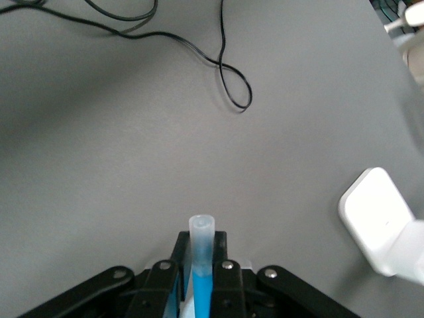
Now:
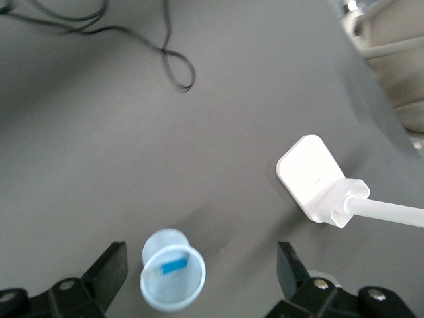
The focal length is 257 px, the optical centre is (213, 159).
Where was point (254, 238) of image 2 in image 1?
hidden
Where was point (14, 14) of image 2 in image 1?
[46, 9]
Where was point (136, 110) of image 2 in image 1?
[185, 131]
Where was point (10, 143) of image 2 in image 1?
[22, 168]
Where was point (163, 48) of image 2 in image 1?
[218, 61]
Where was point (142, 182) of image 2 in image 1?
[188, 223]
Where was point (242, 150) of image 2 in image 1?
[302, 185]
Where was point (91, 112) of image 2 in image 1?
[129, 131]
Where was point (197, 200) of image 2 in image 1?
[252, 247]
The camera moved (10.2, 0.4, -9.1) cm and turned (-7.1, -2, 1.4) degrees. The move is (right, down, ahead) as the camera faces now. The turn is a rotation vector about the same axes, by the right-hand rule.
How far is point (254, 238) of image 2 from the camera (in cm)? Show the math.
Match in image 1: hidden, so can't triangulate
Depth ≈ 50.6 cm
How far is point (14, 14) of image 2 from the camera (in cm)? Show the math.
Match in image 1: (46, 9)
Lens distortion: small
With the camera's turn undone = (46, 9) rotated by (7.1, 2, -1.4) degrees = (41, -29)
Parallax in y = -29 − 14 = -43 px
Pixels from centre = -29 − 159 = -188 px
Depth = (focal length × move down − pixels from centre × move ahead) ÷ parallax = (257 × 0.4 − (-188) × (-9.1)) ÷ (-43) = (102.8 − 1710.8) ÷ (-43) = -1608 ÷ (-43) = 37.4 cm
